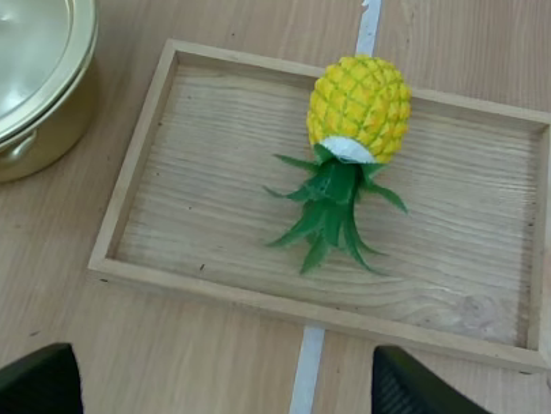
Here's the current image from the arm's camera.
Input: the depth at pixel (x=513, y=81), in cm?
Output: Approximately 37.0 centimeters.
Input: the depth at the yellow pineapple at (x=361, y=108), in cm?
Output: Approximately 28.6 centimeters.
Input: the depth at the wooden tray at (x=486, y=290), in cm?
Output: Approximately 30.8 centimeters.
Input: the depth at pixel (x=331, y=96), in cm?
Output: Approximately 29.5 centimeters.
